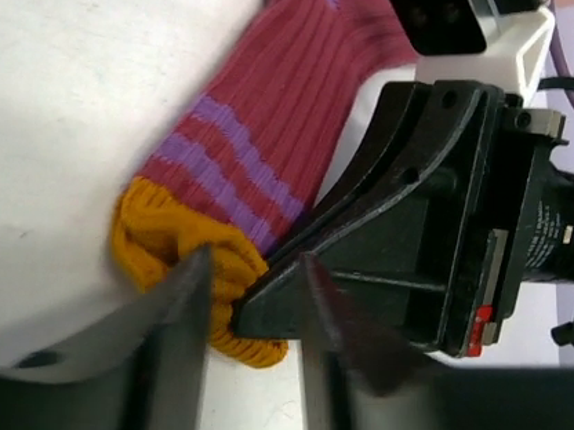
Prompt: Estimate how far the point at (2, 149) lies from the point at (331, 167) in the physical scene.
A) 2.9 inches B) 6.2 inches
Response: B

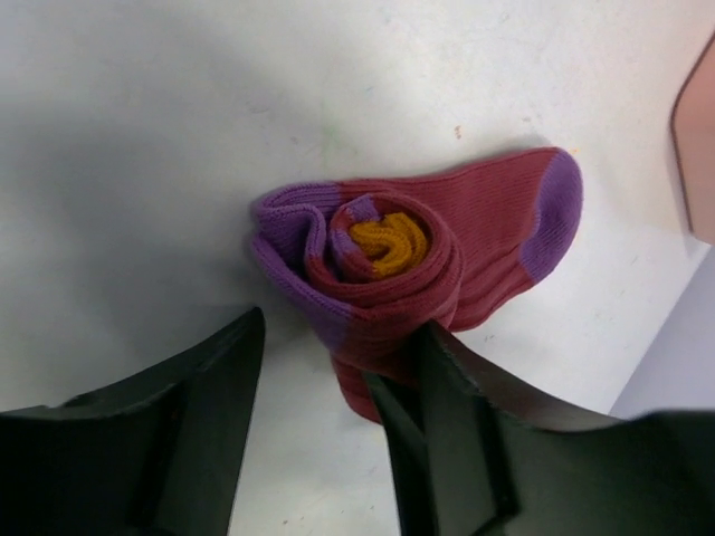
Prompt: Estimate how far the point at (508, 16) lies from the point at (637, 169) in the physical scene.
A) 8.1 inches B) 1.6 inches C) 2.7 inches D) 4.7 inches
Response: A

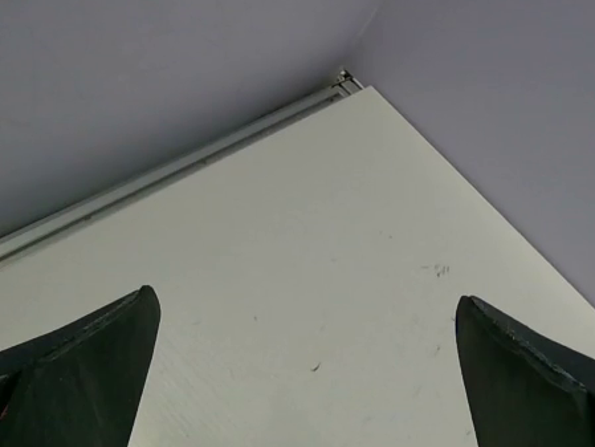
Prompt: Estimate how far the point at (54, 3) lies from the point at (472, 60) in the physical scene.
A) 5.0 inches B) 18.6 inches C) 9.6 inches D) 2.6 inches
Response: B

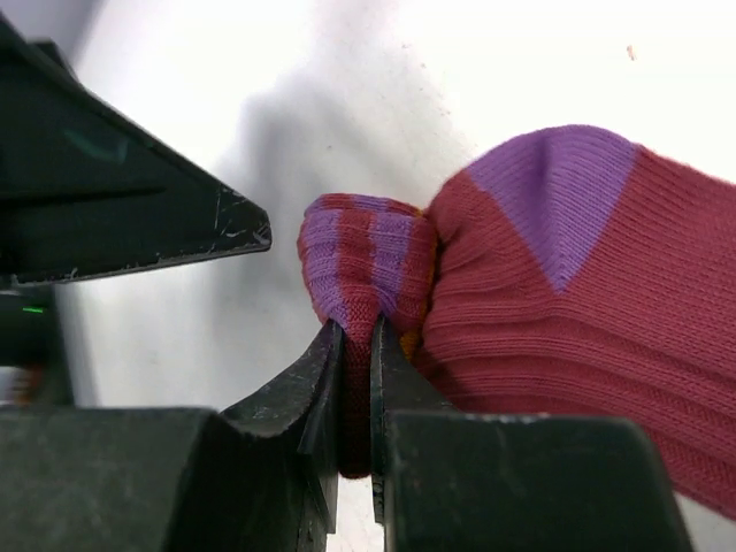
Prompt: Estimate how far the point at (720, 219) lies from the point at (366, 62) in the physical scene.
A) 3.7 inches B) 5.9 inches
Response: B

